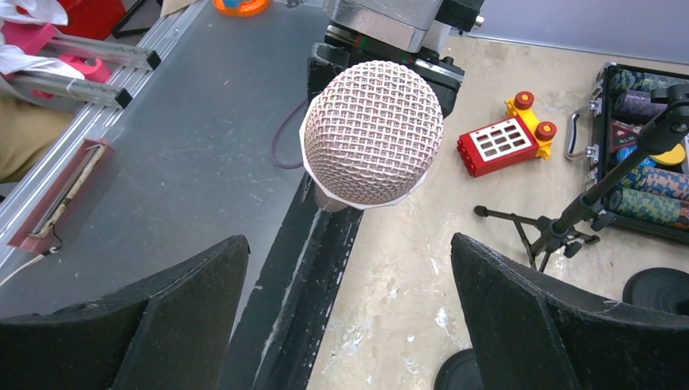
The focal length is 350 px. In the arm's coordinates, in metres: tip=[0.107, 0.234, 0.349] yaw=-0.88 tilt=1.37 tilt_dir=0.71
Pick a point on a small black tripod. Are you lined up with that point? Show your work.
Small black tripod: pixel (664, 132)
Where the gripper would land if lowered vertically: (371, 365)
Offset right in the picture ≈ 0.212 m
Offset up in the picture ≈ 0.109 m
Picture right, in the arm's axes = (cos(yaw), sin(yaw)) = (cos(-0.88), sin(-0.88)) = (0.637, -0.771)
Picture up, in the arm's axes = (-sin(yaw), cos(yaw)) = (0.771, 0.637)
Move = offset right × picture right + offset up × picture up = 0.212 × (0.637, -0.771) + 0.109 × (0.771, 0.637) = (0.219, -0.094) m
New position = tip + move = (0.107, 0.234) + (0.219, -0.094) = (0.326, 0.140) m
Length of the move = √(0.219² + (-0.094)²) = 0.238 m
Lined up (within 0.02 m)? 0.238 ≥ 0.02, so no
